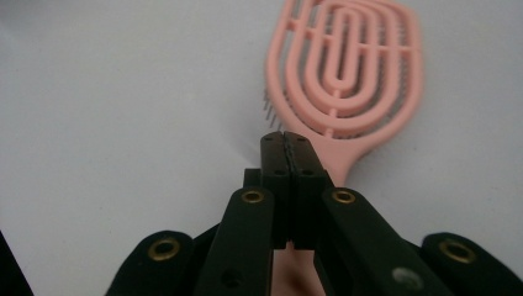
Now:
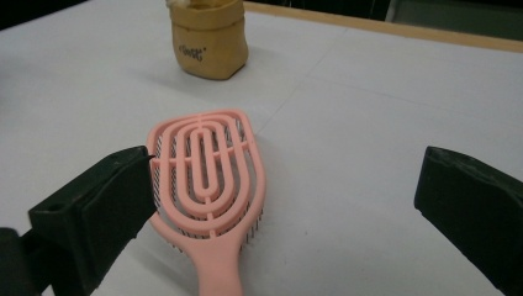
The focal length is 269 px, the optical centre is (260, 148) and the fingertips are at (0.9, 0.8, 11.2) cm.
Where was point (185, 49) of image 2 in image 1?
out of view
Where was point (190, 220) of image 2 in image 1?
[310, 105]
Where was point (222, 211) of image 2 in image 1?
[350, 114]
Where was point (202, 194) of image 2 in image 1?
[333, 84]
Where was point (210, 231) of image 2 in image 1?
[327, 128]
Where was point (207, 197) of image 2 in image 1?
[337, 90]
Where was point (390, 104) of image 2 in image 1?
out of view
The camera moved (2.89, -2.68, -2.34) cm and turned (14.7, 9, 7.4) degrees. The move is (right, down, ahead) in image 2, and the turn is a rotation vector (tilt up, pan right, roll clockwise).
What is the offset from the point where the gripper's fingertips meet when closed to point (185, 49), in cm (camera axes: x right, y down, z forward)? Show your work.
Same point in image 1: out of view, so can't triangulate
Estimated depth ≈ 28.5 cm
Right of the camera = (x − centre x) × depth / focal length = (185 − 260) × 28.5 / 269 = -7.9 cm
Down from the camera = (y − centre y) × depth / focal length = (49 − 148) × 28.5 / 269 = -10.5 cm
From the fingertips = (right, down, depth) − fingertips = (-7.9, -10.5, 28.5) − (0.9, 0.8, 11.2) = (-8.8, -11.3, 17.3) cm
If I closed now, would that point be between the fingertips? no
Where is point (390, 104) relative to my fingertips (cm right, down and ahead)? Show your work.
Same point in image 1: out of view, so can't triangulate
Estimated depth ≈ 25.5 cm
Right of the camera ≈ 12.4 cm
Down from the camera ≈ -4.3 cm
From the fingertips = (right, down, depth) − fingertips = (12.4, -4.3, 25.5) − (0.9, 0.8, 11.2) = (11.5, -5.1, 14.3) cm
If I closed now, would that point be between the fingertips? no
